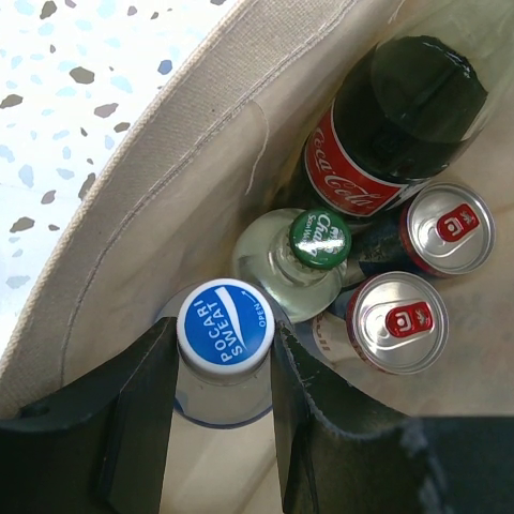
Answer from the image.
closer to viewer the dark can seen at (438, 235) vs the blue-capped bottle seen at (226, 321) ... the blue-capped bottle
required jaw opening for the blue-capped bottle seen at (226, 321) ... 1 in
